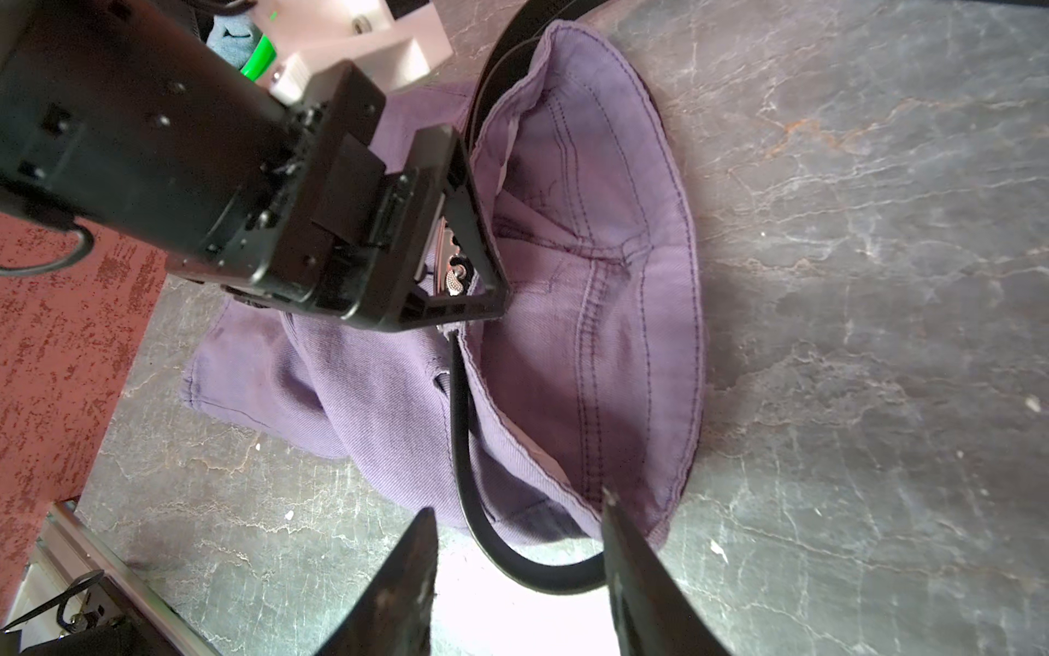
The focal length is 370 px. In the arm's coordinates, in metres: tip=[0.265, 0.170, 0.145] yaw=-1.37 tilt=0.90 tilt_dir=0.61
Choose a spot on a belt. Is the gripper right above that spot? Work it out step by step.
Belt: at (460, 432)
Spot straight below the gripper: (588, 509)
Offset right in the picture ≈ -0.060 m
Offset up in the picture ≈ 0.028 m
Picture right, in the arm's axes = (cos(yaw), sin(yaw)) = (cos(-1.37), sin(-1.37)) = (0.199, -0.980)
Picture up, in the arm's axes = (-sin(yaw), cos(yaw)) = (0.980, 0.199)
Move = offset right × picture right + offset up × picture up = -0.060 × (0.199, -0.980) + 0.028 × (0.980, 0.199) = (0.015, 0.064) m
Goal = tip + move = (0.265, 0.170) + (0.015, 0.064) = (0.280, 0.234) m
Distance to move = √(0.015² + 0.064²) = 0.066 m
Lined up (within 0.02 m)? 0.066 ≥ 0.02, so no
